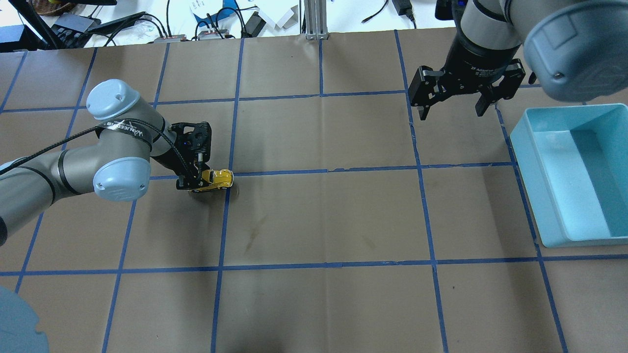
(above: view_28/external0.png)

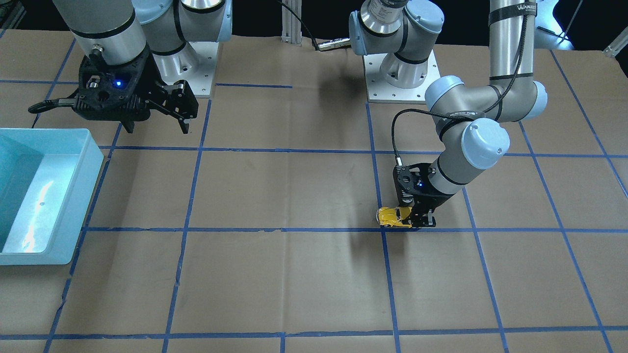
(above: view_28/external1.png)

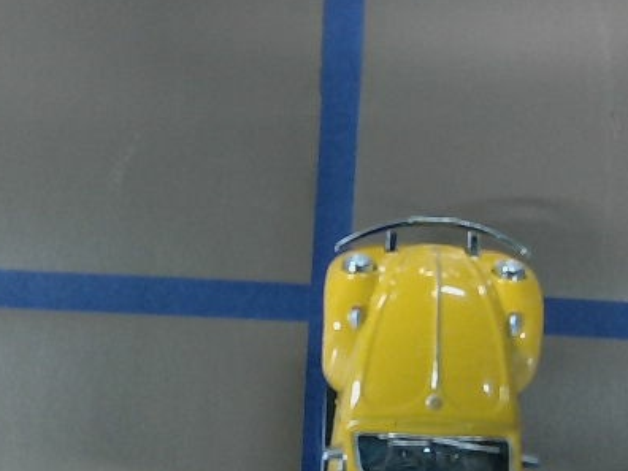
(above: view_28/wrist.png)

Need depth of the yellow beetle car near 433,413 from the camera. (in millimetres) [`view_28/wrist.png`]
141 mm
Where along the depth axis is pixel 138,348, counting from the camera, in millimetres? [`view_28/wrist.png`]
197 mm
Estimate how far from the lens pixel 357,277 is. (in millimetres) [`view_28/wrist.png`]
155 mm
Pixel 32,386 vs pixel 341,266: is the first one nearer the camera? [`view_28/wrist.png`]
No
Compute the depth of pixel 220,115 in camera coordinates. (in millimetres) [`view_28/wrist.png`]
200 mm
